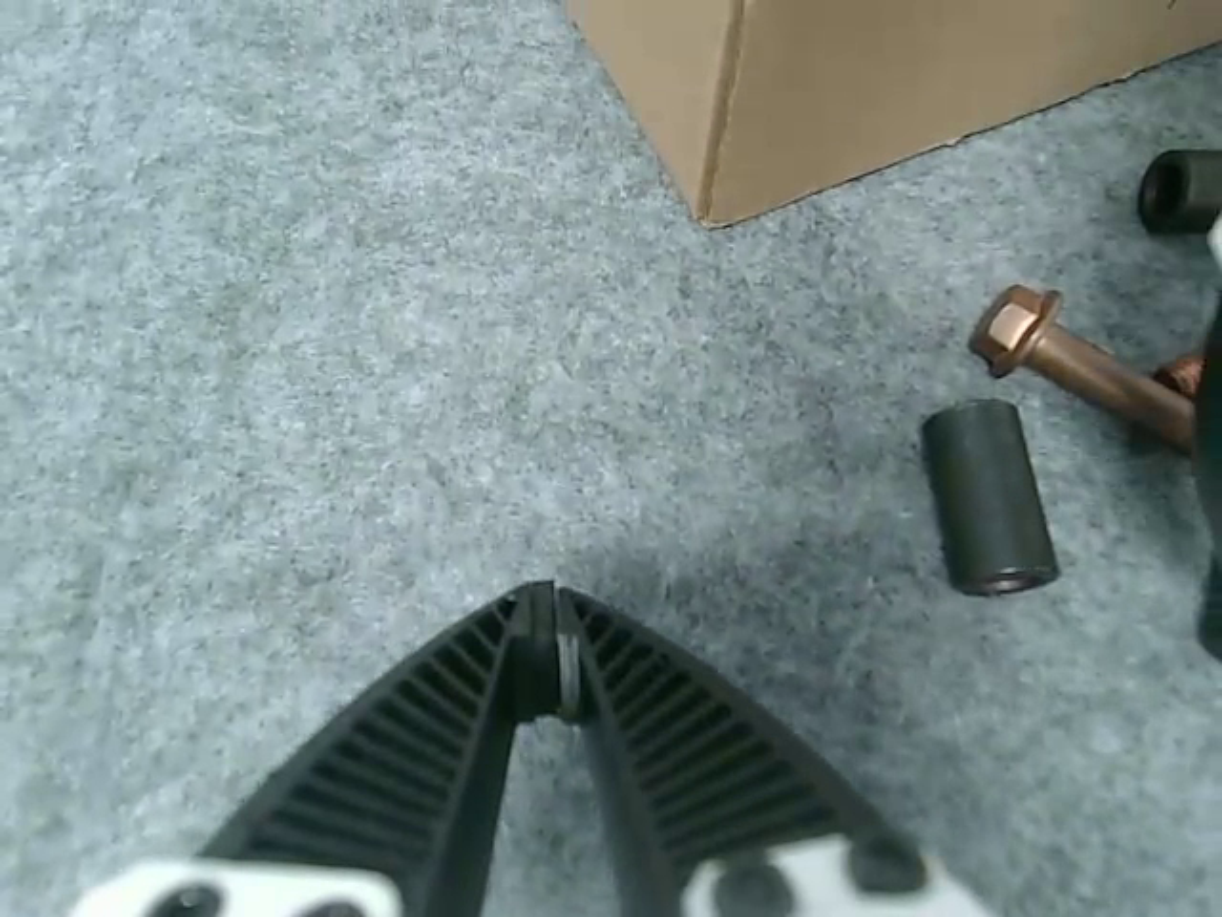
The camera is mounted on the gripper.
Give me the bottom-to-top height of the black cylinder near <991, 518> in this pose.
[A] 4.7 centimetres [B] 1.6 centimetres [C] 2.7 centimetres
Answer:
B
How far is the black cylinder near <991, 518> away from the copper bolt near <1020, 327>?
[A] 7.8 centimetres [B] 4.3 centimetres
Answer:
B
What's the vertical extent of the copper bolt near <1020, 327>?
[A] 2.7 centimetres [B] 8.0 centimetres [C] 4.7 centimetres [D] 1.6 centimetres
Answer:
D
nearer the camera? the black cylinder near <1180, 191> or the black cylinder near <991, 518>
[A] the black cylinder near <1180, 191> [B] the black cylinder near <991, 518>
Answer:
B
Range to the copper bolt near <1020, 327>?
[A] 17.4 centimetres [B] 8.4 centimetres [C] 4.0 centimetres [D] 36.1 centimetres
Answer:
A
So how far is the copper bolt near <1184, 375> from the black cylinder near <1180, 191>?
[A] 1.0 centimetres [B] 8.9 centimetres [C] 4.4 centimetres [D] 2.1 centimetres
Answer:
C
